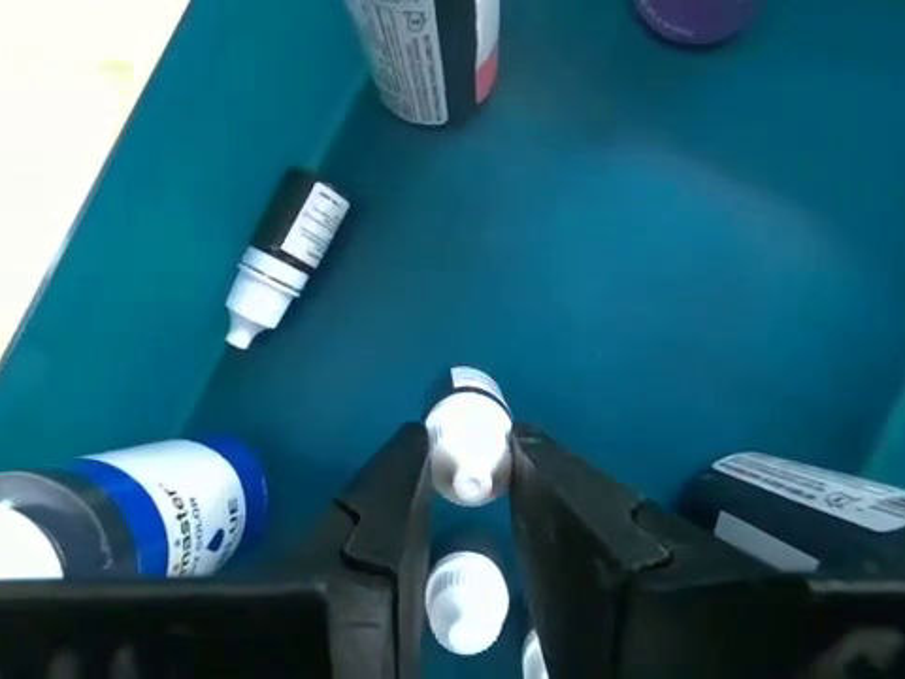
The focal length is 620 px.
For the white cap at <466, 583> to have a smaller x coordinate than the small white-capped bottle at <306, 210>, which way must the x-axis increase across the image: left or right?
left
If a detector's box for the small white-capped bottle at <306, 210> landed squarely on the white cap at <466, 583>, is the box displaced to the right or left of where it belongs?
right
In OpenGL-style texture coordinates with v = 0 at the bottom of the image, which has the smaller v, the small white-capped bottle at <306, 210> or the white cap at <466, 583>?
the white cap
